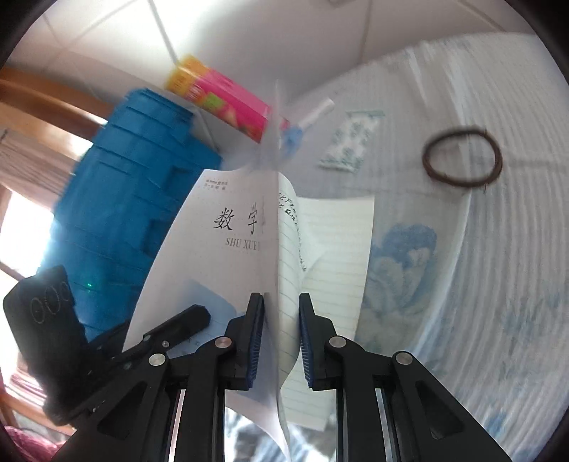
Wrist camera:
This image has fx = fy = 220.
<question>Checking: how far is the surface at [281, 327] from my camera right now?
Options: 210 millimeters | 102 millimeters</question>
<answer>102 millimeters</answer>
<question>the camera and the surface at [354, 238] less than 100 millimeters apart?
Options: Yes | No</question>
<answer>No</answer>
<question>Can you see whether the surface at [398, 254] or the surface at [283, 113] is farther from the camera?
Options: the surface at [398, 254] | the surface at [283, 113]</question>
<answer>the surface at [283, 113]</answer>
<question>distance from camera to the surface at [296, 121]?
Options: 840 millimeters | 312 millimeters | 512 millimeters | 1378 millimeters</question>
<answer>312 millimeters</answer>
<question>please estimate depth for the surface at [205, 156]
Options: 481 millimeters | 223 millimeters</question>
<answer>481 millimeters</answer>
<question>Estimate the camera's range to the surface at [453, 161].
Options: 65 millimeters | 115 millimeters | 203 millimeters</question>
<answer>115 millimeters</answer>
